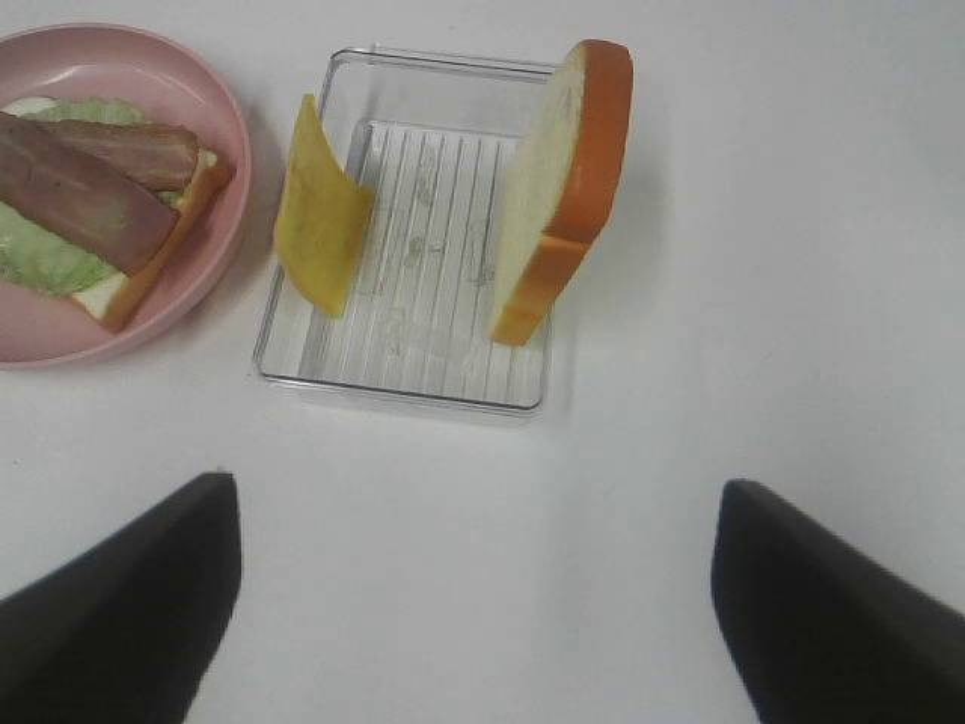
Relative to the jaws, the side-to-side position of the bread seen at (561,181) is 33 mm to the right.
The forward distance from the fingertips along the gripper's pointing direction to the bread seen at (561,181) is 180 mm.
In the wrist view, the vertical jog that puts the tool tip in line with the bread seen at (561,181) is 26 mm up.
